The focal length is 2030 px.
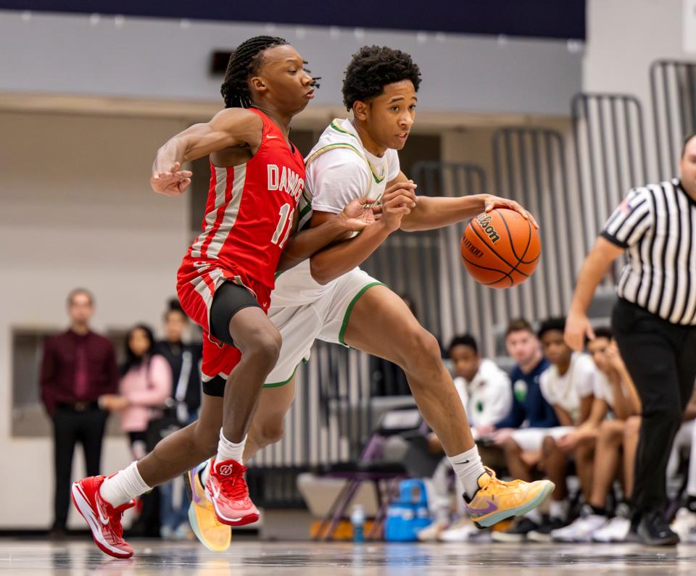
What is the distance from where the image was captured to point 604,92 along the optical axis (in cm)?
1815

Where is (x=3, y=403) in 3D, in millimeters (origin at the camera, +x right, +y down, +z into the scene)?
(-3430, 1147, 20213)

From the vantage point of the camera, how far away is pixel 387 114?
272 inches

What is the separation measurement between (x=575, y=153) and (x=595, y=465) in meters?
7.32

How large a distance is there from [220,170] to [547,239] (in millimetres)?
11907

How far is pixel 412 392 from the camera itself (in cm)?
711

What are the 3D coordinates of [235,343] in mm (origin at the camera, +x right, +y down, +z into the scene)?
(-353, 173, 6366)

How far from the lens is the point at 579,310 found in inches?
365

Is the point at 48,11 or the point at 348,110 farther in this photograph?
the point at 48,11

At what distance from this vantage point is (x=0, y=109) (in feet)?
66.7

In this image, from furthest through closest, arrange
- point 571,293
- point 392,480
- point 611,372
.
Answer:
1. point 571,293
2. point 392,480
3. point 611,372

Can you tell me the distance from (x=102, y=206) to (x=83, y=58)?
3983mm

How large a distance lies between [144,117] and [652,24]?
5.92 meters

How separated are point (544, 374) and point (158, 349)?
15.7 ft

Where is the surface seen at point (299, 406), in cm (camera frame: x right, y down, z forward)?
(-47, 117, 1998)

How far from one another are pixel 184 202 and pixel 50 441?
2.90m

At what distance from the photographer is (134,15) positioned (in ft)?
56.6

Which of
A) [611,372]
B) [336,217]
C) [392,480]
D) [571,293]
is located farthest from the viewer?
[571,293]

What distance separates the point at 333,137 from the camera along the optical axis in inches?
276

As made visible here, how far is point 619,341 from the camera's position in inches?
371

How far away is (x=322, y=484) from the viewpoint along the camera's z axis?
16.6m

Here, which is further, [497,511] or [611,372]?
[611,372]

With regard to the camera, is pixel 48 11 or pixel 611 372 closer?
pixel 611 372
